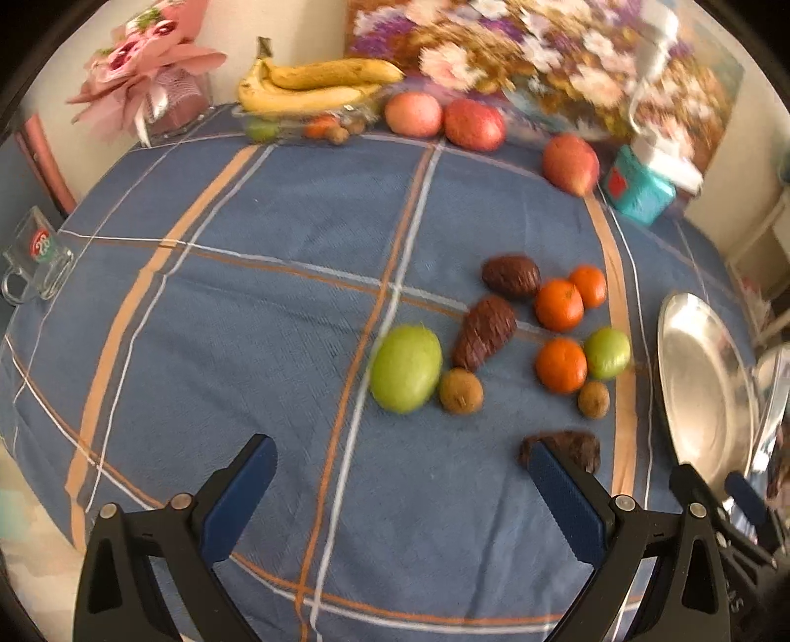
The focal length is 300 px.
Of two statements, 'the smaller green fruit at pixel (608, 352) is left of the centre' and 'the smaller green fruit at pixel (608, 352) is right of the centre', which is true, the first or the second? The second
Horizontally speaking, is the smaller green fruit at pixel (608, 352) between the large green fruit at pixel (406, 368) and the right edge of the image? Yes
